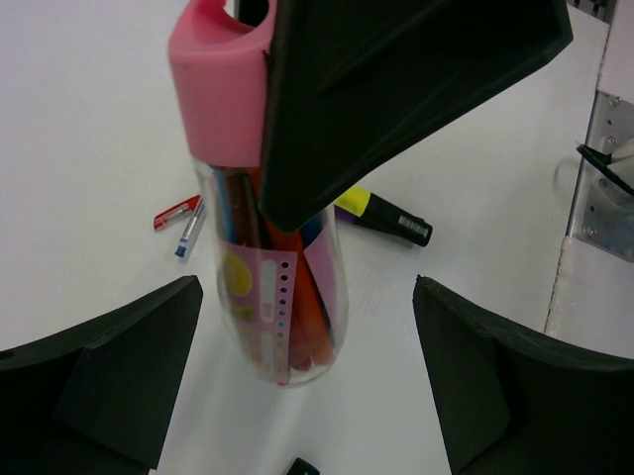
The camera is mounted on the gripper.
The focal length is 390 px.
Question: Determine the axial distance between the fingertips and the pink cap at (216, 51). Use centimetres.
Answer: 0.8

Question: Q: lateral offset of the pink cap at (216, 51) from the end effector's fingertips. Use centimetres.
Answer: 1.7 left

